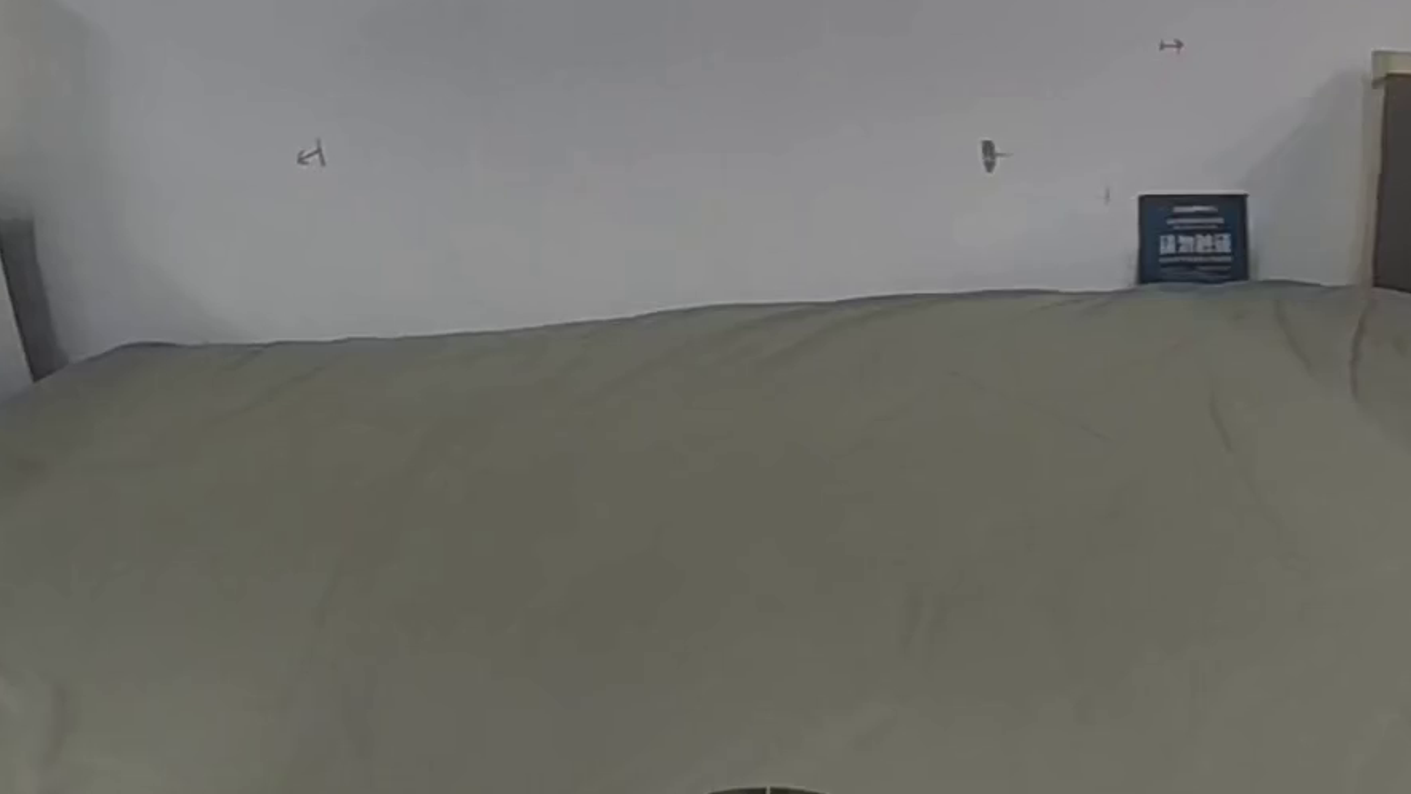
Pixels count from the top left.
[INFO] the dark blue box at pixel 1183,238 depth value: 121 cm
